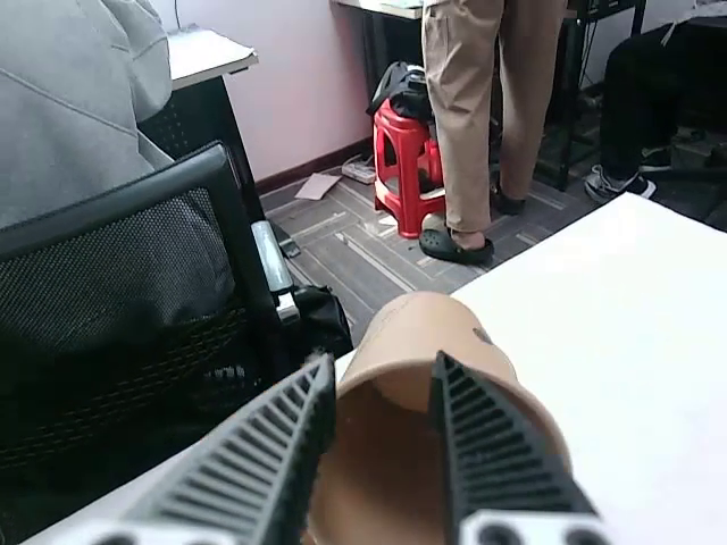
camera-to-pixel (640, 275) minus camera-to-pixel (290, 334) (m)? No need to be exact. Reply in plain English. Around -0.25 m, I think.
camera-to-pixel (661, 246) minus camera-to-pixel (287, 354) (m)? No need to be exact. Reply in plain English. Around -0.22 m, I think.
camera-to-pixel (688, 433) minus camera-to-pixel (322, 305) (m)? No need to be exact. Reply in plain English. Around -0.48 m, I think.
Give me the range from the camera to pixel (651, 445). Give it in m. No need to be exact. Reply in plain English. The depth is 0.39 m.
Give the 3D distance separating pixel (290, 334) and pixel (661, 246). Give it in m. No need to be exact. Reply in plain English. It comes to 0.50 m.
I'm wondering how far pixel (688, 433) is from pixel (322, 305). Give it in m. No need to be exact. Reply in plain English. About 0.58 m.
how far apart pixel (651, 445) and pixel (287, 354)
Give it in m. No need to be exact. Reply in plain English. 0.51 m
